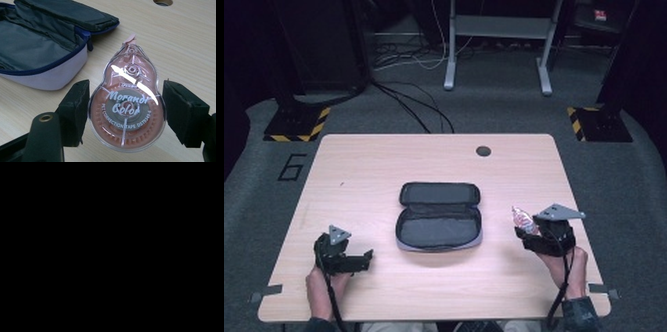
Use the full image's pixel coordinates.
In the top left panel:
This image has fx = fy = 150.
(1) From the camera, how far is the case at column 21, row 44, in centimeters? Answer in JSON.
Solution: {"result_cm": 25}
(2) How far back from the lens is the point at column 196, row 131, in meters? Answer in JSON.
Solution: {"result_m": 0.07}
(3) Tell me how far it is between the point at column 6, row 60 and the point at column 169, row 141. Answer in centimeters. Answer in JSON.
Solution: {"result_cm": 26}
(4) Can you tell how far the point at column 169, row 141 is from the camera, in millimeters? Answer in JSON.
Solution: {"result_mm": 179}
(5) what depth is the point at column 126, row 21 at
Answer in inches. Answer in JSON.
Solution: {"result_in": 12}
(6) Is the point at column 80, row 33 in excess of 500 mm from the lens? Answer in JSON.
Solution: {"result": false}
